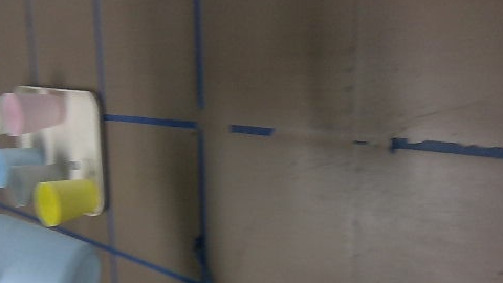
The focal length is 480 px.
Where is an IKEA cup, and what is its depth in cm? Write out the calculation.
Pixel: (24, 176)
Endpoints: (7, 194), (49, 165)
Apparent size = √((49 - 7)² + (194 - 165)²) = 51 px
True size ≈ 9.6 cm
Distance = focal length × true size / apparent size = 480 × 9.6 / 51 = 90.4 cm
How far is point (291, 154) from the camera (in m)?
0.569
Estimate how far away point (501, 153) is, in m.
0.419
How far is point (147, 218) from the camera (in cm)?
78.3
